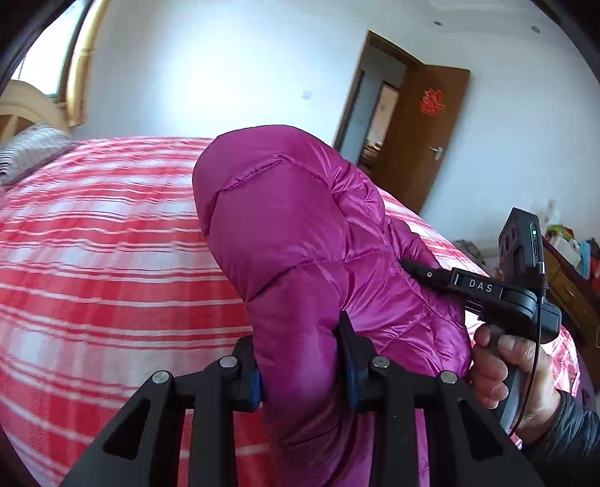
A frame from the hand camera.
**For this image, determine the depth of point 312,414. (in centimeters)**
about 7.8 cm

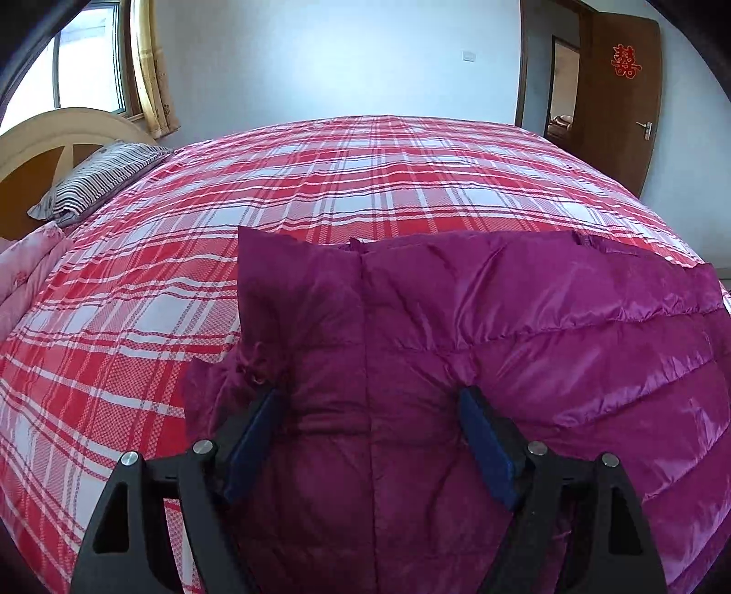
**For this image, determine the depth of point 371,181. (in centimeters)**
about 36.0 cm

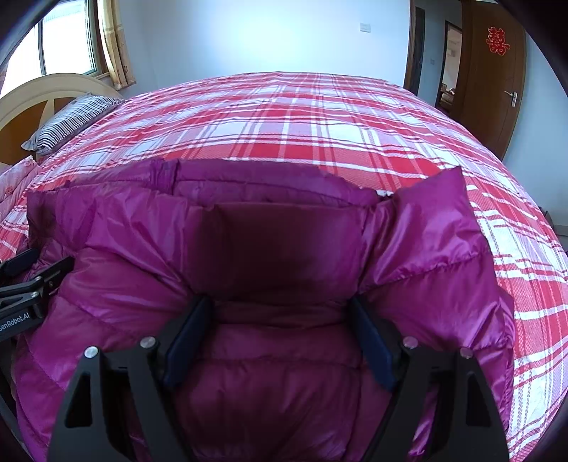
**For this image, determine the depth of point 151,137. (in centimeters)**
about 33.1 cm

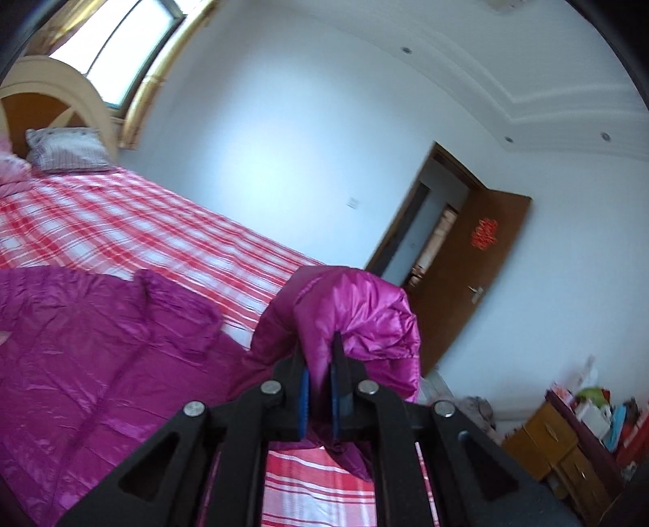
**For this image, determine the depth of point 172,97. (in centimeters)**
about 165.6 cm

